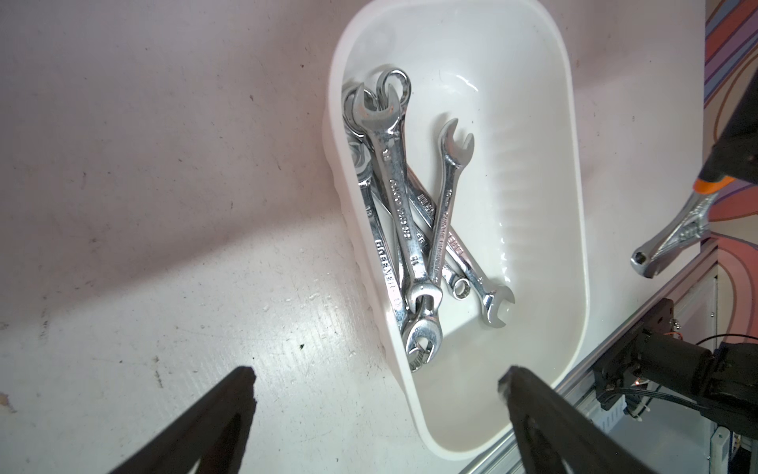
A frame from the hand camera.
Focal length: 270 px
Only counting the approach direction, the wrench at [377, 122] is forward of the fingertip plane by 12.0 centimetres.
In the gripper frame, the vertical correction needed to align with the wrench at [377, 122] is 7.1 centimetres up.
